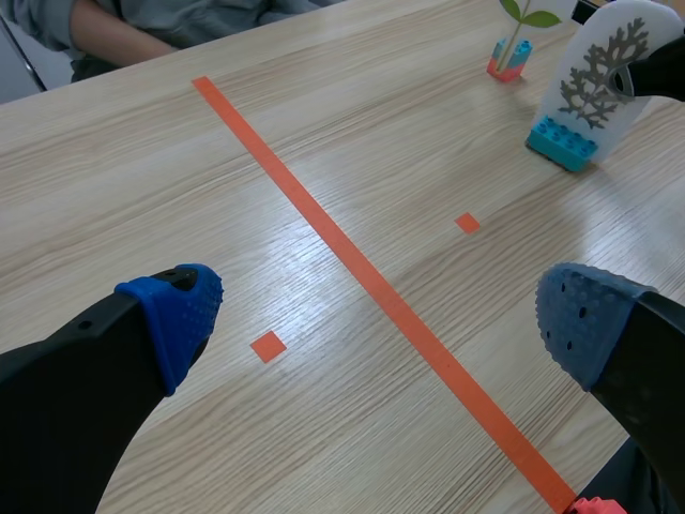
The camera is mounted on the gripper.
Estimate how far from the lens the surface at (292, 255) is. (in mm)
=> It's roughly 365 mm from the lens.
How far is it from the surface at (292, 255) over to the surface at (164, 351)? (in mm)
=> Somewhere around 276 mm.
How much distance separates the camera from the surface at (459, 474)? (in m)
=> About 0.278 m.
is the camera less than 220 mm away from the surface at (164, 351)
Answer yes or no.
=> yes
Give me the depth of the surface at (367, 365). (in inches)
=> About 12.4 in.
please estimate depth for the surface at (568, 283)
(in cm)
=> Looks like 9.7 cm.
